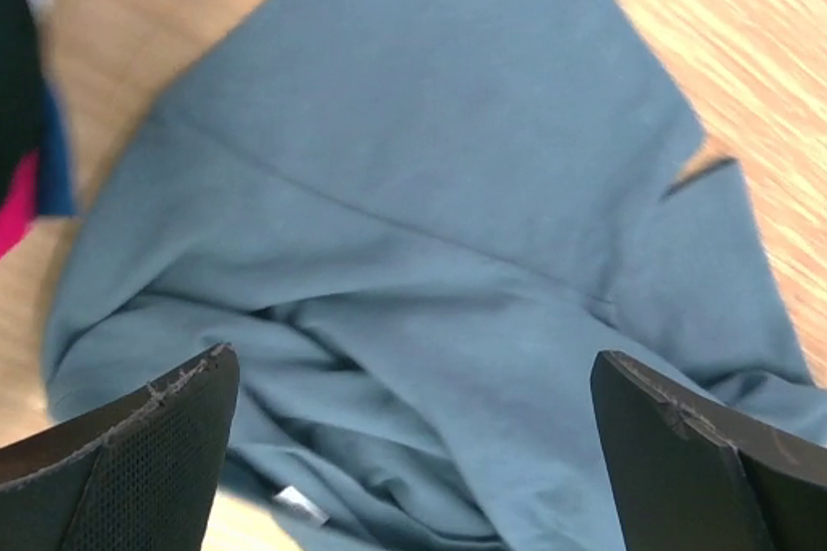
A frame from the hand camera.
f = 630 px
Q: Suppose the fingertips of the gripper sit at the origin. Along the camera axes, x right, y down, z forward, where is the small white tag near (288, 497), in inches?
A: [-2.5, 3.1, 5.4]
